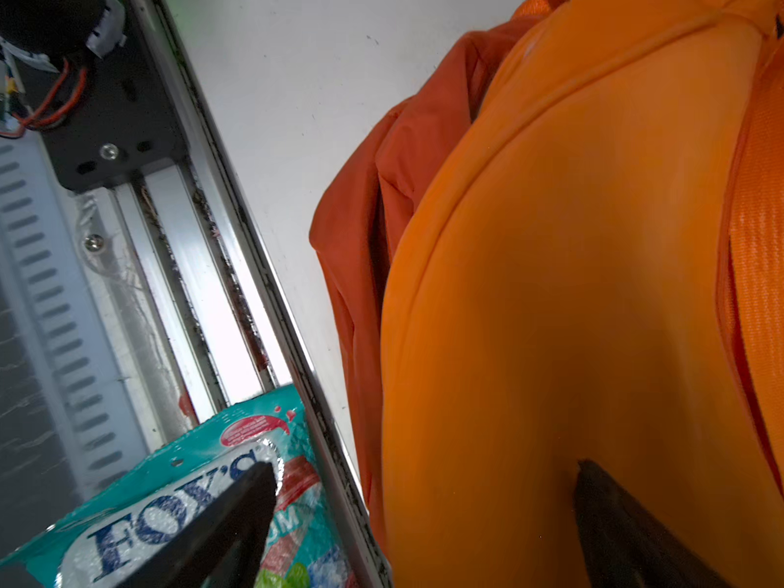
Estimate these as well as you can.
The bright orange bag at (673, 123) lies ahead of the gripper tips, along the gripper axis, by 6.4 cm.
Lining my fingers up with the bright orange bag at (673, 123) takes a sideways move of 8.5 cm to the right.
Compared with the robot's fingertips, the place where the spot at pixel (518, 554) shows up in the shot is lower.
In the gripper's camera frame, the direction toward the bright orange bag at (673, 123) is up.
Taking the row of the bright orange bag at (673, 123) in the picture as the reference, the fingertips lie below it.
